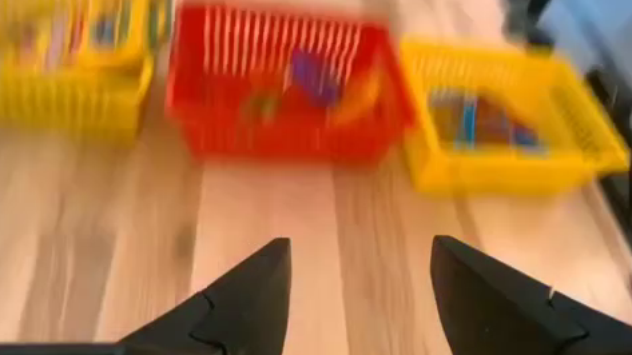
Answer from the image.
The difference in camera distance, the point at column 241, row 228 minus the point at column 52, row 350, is 23.5 centimetres.
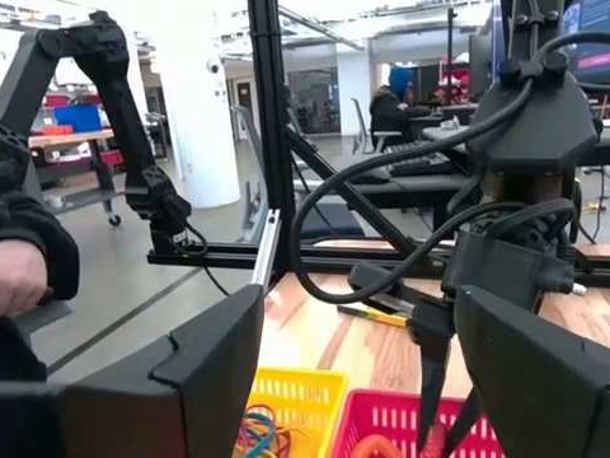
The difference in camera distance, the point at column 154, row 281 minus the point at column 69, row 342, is 69.0 centimetres.
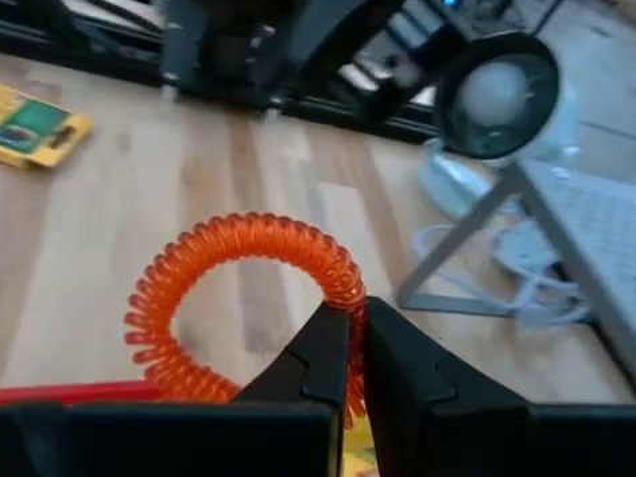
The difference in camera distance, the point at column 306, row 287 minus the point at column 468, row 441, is 29.3 centimetres.
